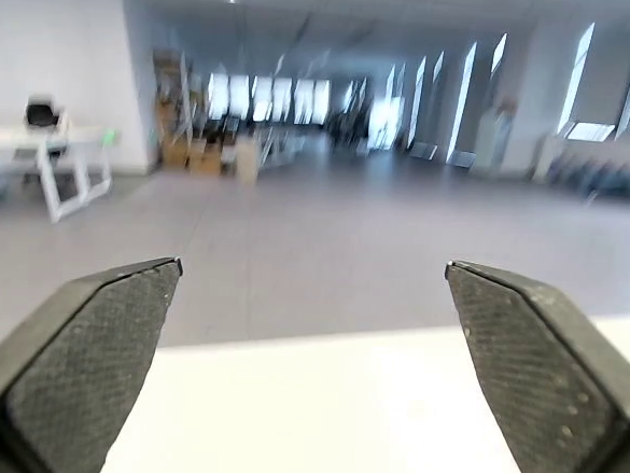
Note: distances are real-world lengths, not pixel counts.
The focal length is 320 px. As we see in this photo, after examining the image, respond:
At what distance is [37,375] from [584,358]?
9.4cm

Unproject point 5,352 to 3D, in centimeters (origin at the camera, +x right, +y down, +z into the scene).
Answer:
(-5.4, 2.0, 5.6)

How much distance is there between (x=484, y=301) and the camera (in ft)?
0.258

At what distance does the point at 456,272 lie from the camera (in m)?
0.095

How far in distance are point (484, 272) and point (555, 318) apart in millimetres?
21

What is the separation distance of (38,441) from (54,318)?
0.021 meters

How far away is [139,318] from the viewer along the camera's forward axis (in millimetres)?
81

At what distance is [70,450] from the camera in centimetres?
6.0

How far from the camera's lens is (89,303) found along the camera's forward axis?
0.215 ft

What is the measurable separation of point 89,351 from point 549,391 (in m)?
0.090

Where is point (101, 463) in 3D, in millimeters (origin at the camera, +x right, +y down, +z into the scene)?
(-45, 49, 68)

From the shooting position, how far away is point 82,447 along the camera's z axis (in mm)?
62

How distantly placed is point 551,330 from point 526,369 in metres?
0.011

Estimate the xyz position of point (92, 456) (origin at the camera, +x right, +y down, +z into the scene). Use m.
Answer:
(-0.045, 0.045, 0.064)

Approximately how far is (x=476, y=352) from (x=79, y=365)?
0.090 meters

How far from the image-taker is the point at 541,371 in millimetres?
62

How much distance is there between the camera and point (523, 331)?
0.065 meters

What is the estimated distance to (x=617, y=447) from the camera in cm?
4.8
